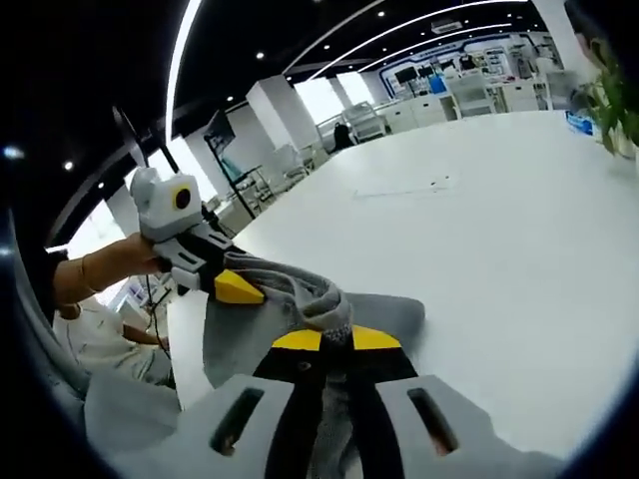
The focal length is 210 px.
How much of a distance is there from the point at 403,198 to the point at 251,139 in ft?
17.53

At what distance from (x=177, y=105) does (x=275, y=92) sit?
7.098 feet

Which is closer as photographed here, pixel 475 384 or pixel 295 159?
pixel 475 384

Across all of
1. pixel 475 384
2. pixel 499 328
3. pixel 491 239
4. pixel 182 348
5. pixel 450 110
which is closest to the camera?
pixel 475 384

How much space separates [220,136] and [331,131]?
1750 mm

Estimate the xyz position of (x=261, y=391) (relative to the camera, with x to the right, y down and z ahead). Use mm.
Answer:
(-22, 52, 51)

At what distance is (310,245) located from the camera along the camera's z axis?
419 millimetres

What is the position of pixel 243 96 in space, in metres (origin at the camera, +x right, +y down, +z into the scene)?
(-2.163, -3.392, 4.135)

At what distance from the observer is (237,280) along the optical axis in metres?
0.18

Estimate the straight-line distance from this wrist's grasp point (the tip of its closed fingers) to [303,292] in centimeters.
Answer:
3.6

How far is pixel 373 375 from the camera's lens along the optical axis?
6.3 centimetres

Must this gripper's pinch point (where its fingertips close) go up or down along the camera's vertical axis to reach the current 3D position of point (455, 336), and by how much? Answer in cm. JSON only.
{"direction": "down", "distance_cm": 3.8}

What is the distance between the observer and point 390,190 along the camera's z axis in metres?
0.45

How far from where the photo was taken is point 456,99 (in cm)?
174.0

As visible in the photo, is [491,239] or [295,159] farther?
[295,159]

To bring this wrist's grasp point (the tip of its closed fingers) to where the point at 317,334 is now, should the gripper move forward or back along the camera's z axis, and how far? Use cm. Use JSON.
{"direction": "back", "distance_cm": 3.0}

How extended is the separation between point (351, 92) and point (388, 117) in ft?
13.57

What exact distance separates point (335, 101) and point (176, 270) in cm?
652.2

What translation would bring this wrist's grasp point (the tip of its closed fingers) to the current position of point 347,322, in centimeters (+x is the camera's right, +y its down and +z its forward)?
(-0.1, -0.4, -1.7)

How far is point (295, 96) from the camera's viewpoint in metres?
4.18

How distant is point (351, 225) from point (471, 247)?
9.20 inches

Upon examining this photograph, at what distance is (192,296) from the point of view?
525 millimetres

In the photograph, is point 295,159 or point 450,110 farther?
point 295,159

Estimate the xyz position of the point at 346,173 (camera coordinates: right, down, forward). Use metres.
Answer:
(0.059, -0.208, 0.719)

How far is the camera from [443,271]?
213 millimetres

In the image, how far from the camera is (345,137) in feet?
8.57

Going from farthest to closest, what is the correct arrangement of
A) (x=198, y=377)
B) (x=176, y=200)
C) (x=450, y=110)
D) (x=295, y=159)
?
(x=295, y=159)
(x=450, y=110)
(x=198, y=377)
(x=176, y=200)
